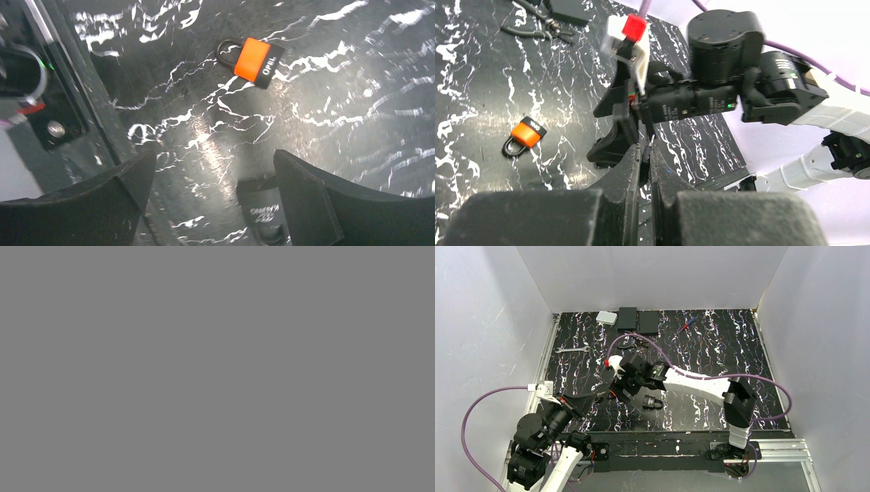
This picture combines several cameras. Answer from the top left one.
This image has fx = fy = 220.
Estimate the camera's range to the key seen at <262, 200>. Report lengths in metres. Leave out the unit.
0.247
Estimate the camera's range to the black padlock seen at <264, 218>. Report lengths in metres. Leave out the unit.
0.252
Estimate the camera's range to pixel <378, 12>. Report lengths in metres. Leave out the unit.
0.234
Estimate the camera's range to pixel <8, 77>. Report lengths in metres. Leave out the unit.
0.234
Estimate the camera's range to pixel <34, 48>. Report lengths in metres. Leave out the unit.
0.279
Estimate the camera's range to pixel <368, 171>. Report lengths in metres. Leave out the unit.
0.257
